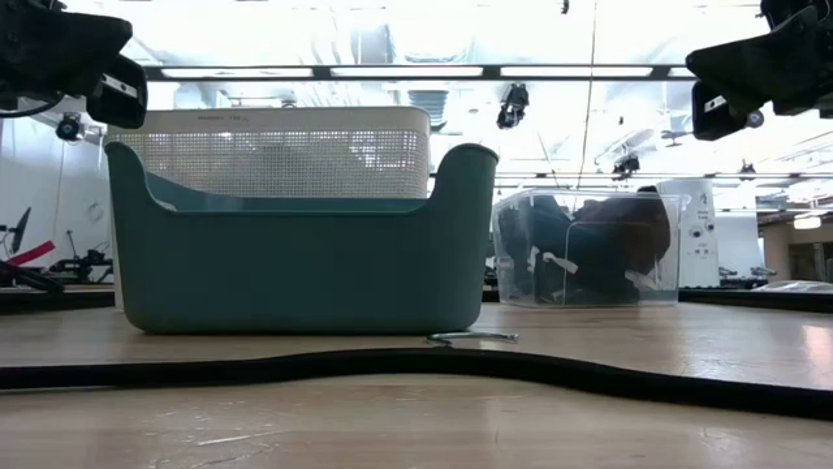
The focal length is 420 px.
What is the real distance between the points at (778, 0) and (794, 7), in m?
0.015
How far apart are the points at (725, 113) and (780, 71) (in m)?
0.099
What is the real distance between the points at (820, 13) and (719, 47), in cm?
8.8
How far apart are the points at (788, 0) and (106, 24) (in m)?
0.533
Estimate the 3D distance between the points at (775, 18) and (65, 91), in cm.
60.2
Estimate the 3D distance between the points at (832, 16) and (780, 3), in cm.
4.9
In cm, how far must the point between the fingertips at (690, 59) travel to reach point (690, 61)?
0.3
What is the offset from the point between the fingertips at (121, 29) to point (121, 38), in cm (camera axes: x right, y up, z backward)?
-0.1, -0.6, -0.1
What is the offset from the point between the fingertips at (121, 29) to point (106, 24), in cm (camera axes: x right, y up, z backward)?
-0.8, 0.1, 0.6
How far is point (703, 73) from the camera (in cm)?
33.3
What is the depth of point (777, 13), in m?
0.358
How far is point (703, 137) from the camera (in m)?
0.416
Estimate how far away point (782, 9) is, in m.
0.353
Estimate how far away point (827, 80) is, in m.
0.308
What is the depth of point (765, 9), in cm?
36.4
